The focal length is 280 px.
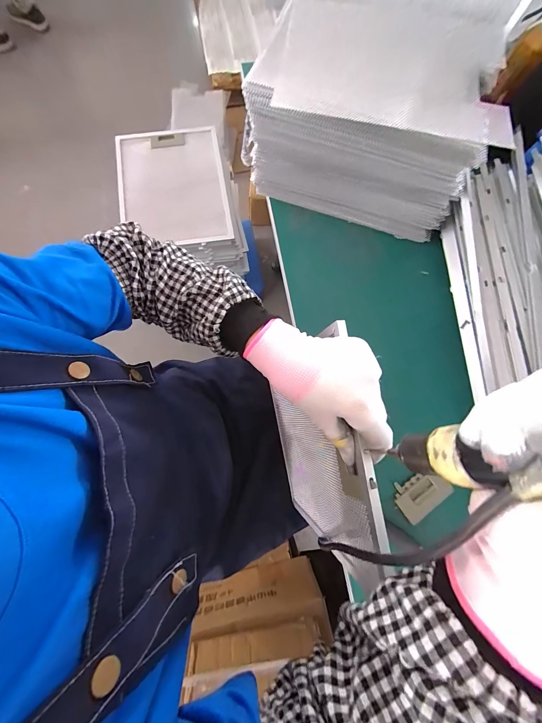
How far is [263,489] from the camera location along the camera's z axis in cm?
52.2

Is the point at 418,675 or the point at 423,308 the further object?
the point at 423,308

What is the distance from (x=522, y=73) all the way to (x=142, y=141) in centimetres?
85.9

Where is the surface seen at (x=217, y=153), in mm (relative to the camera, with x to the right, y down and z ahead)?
(-156, -610, 736)

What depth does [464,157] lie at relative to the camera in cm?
36.7

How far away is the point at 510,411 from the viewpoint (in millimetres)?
144

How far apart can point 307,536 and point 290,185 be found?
1015 millimetres

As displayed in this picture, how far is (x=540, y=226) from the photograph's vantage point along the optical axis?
0.428m

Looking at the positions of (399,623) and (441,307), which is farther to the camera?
(441,307)

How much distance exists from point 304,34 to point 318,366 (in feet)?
1.764

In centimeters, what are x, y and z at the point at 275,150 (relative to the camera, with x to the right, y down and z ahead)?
(0.6, -36.2, 43.4)

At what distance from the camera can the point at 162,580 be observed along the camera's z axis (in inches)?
8.89

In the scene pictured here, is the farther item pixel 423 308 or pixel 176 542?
pixel 423 308

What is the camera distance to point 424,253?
518mm

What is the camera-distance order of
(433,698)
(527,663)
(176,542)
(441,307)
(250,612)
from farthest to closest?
(250,612) > (441,307) > (176,542) > (433,698) > (527,663)

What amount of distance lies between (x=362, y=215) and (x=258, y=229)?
102.7cm

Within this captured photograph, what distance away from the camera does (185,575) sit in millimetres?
245

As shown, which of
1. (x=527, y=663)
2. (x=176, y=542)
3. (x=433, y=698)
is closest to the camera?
(x=527, y=663)

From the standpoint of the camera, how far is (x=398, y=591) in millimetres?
193

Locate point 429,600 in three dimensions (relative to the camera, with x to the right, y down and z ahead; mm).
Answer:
(91, 136, 178)

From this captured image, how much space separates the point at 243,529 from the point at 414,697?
36.3 centimetres

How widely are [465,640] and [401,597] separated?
3.5cm

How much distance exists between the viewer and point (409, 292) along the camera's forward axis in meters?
0.521
